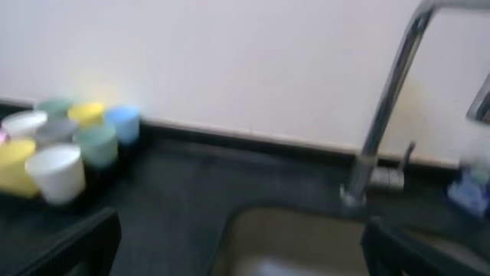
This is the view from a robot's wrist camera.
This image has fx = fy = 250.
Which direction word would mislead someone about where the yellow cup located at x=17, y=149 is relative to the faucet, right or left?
right
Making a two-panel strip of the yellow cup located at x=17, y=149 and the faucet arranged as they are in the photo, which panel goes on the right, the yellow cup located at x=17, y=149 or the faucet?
the faucet
